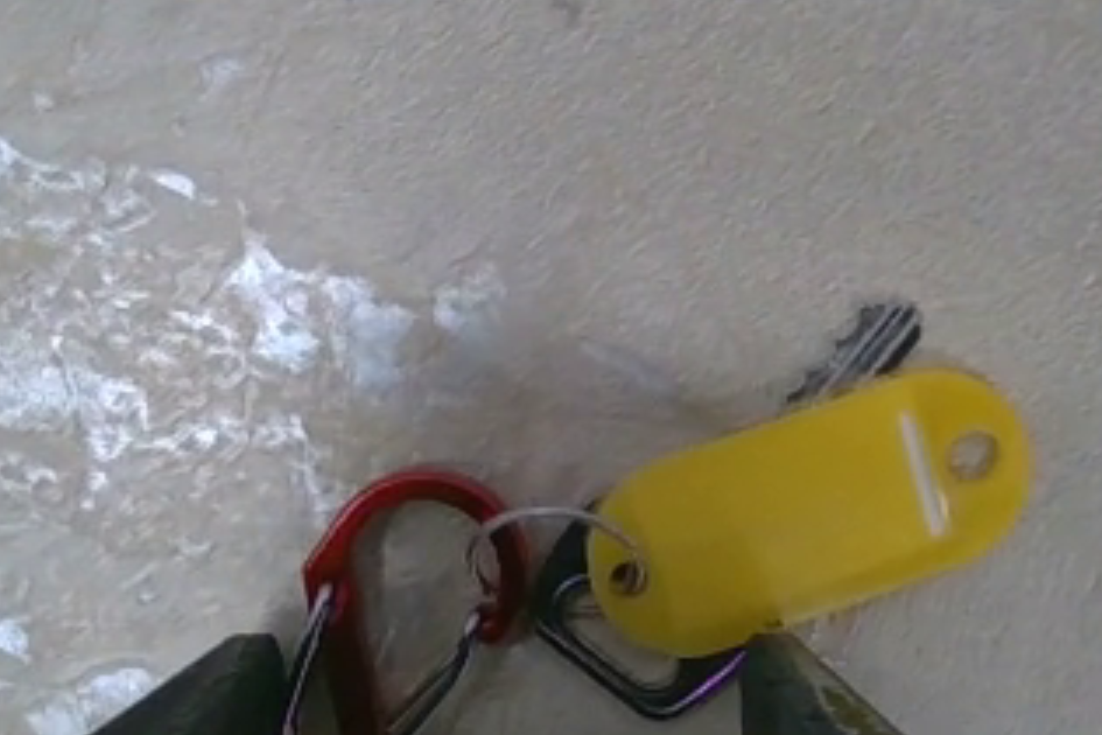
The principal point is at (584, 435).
Query: x, y, z in cm of the red clip relative to the camera (x right, y down, z forward)?
Result: (-2.8, 1.5, 15.1)
Query: xyz of the yellow-tagged key relative to the camera, in cm, axes x right, y down, z forward.
Result: (3.1, 0.6, 14.7)
